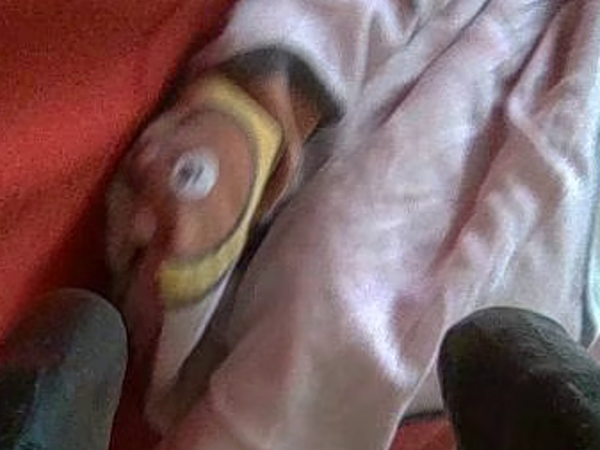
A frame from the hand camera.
Question: Find the depth of the point at (68, 22).
Answer: about 16.6 cm

Question: Find the depth of the point at (517, 390).
Answer: about 8.2 cm

Question: Find the depth of the point at (230, 425).
Answer: about 22.1 cm

Question: Find the depth of the point at (486, 192).
Answer: about 25.5 cm

Question: Find the depth of the point at (11, 203).
Answer: about 17.6 cm

Question: Find the depth of the point at (479, 214).
Answer: about 25.1 cm

Question: Can you estimate how far the point at (486, 192) is from the point at (68, 22)?
Answer: about 15.0 cm

Question: From the camera, how far is the point at (559, 386)?
Answer: about 7.6 cm

